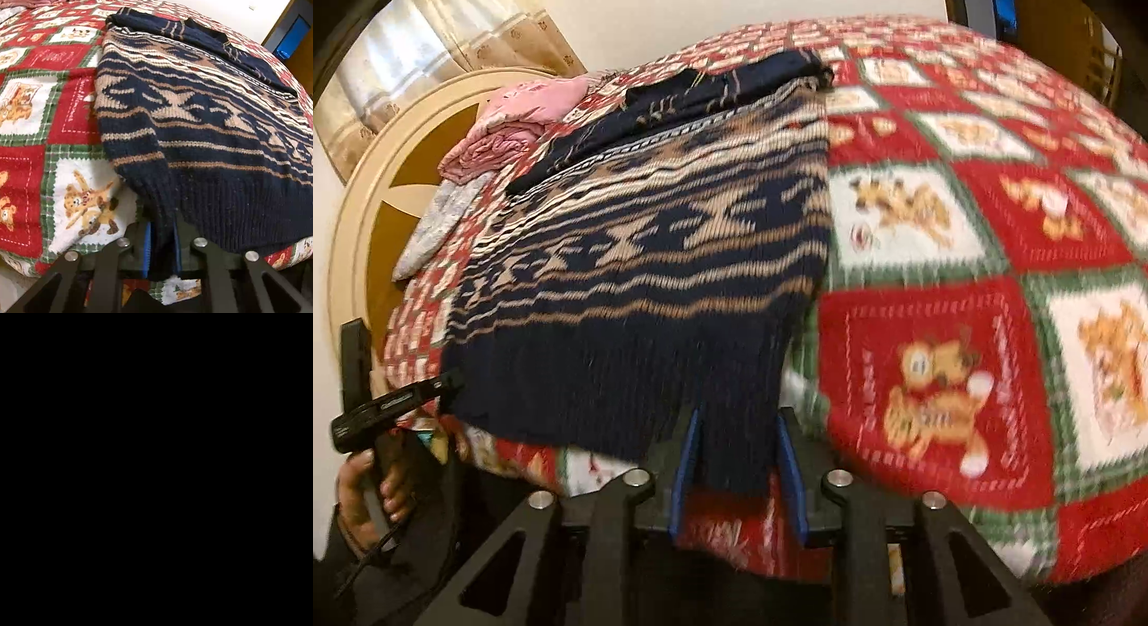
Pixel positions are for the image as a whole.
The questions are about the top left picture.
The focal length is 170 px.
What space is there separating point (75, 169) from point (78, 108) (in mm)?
53

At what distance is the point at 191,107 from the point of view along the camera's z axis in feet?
0.495

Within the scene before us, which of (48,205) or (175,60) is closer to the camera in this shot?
(48,205)

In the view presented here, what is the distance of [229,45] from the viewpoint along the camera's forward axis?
403mm

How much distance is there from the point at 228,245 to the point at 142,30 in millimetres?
339

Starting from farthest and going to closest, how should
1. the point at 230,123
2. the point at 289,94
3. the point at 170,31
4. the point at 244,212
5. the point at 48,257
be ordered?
the point at 289,94
the point at 170,31
the point at 230,123
the point at 244,212
the point at 48,257

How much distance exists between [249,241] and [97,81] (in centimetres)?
19.8

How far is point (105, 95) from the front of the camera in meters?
0.124

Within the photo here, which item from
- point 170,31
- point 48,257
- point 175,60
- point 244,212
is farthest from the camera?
point 170,31

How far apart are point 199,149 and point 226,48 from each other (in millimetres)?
359

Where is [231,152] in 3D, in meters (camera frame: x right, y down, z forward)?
(0.068, -0.004, 0.142)

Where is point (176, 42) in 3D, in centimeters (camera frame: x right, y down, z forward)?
(3.5, -20.7, 25.4)

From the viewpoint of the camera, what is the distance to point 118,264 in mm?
60

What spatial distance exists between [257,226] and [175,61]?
0.216 metres

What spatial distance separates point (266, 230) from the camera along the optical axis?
13.0 cm

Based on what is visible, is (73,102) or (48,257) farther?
(73,102)

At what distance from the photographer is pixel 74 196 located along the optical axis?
0.105 meters

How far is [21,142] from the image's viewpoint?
4.17 inches

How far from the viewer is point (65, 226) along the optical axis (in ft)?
0.318

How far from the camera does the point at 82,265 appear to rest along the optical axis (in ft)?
0.194

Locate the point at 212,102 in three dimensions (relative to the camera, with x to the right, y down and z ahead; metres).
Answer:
(0.058, -0.057, 0.165)

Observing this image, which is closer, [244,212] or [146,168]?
[146,168]

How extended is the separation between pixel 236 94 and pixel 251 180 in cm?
12.3
